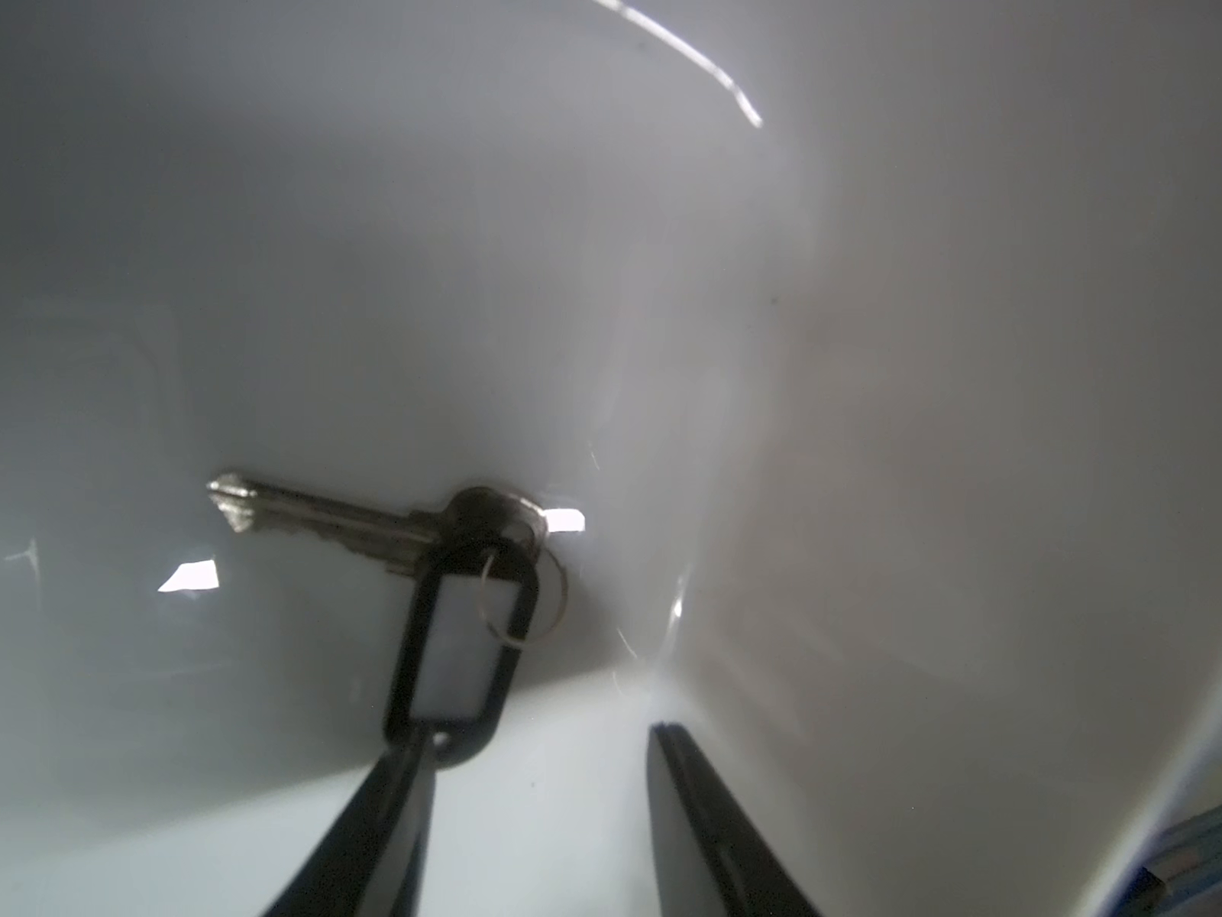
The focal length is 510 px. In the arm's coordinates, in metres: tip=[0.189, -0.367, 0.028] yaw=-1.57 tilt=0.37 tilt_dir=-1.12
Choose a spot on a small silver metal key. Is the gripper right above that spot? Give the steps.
Small silver metal key: at (484, 510)
Going straight down, the gripper lands at: (539, 702)
Gap right in the image ≈ -0.009 m
Gap up in the image ≈ 0.042 m
Image right, in the arm's axes = (cos(yaw), sin(yaw)) = (cos(-1.57), sin(-1.57)) = (0.001, -1.000)
Image up, in the arm's axes = (-sin(yaw), cos(yaw)) = (1.000, 0.001)
Move = gap right * image right + gap up * image up = -0.009 * (0.001, -1.000) + 0.042 * (1.000, 0.001) = (0.042, 0.009) m
New position = tip + move = (0.189, -0.367) + (0.042, 0.009) = (0.231, -0.358) m
Distance to move = sqrt(0.042^2 + 0.009^2) = 0.043 m
Lined up (within 0.02 m)? 0.043 >= 0.02, so no
